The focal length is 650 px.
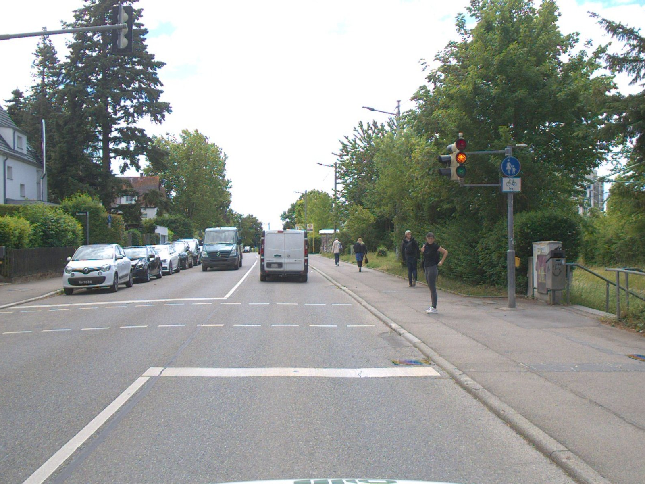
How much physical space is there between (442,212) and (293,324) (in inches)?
602

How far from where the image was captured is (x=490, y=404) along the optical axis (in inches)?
242

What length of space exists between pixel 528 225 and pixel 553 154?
274cm

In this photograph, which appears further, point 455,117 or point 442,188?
point 442,188

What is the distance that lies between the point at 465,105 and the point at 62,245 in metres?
19.4

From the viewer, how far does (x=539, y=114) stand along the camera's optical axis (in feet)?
59.2

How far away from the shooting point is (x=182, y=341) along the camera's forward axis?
10107mm

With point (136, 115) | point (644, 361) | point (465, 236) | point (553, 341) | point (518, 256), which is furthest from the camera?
point (136, 115)

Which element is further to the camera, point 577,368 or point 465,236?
point 465,236

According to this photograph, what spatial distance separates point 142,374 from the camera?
297 inches

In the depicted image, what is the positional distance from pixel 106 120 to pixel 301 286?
33.5 m

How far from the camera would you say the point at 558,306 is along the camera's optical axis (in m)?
14.5

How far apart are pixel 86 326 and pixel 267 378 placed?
629 cm

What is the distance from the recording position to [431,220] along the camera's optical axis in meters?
26.8

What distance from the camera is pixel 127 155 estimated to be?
176 ft

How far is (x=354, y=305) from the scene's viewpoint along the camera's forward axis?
15.9 meters

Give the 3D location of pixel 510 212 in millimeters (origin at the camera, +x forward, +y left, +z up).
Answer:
(18822, -5395, 816)

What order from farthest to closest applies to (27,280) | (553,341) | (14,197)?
(14,197) → (27,280) → (553,341)

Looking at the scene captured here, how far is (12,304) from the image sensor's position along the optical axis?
58.1 ft

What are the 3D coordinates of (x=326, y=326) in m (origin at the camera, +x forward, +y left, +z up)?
(12.05, -0.08, -1.48)

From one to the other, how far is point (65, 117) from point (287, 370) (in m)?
52.1

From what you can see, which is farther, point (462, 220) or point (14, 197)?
point (14, 197)

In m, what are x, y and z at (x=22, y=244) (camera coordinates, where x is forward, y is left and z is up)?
(24.75, 11.50, -0.09)
